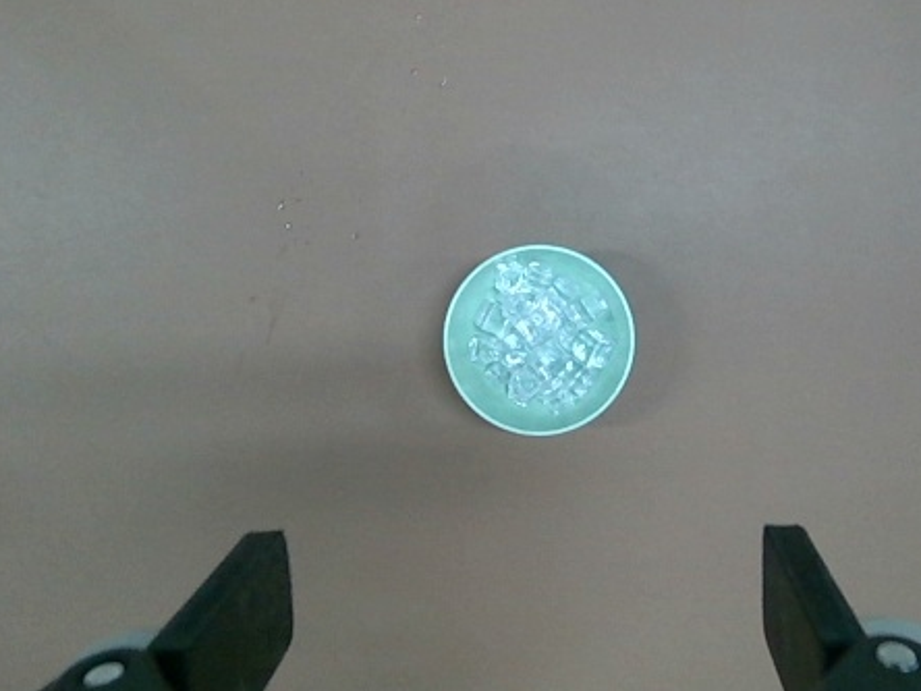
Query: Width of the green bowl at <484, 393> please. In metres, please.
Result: about 0.136 m
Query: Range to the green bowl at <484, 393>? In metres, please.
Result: about 0.586 m
